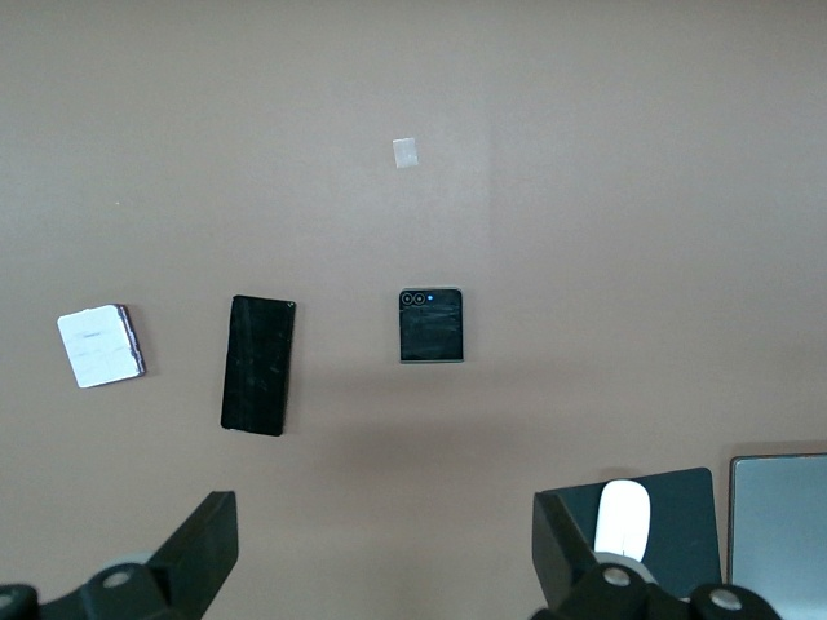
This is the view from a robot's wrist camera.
From the image, the width of the black flip phone near (429, 310) is estimated at 70mm.
The distance from the camera to the black flip phone near (429, 310) is 565mm.
